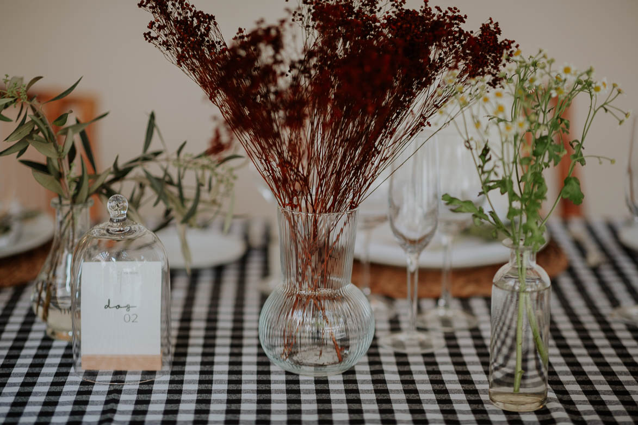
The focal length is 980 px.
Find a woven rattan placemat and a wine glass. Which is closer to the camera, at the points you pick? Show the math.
Woven rattan placemat: at (459, 276), depth ≈ 122.1 cm
Wine glass: at (413, 230), depth ≈ 100.9 cm
Comparison: 100.9 < 122.1
Closer: wine glass
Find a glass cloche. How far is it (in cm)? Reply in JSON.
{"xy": [121, 302], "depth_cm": 92.7}
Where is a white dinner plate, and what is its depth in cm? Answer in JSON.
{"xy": [434, 251], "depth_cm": 125.3}
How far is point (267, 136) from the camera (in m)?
0.855
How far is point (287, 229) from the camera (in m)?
0.916
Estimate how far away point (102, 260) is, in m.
0.922
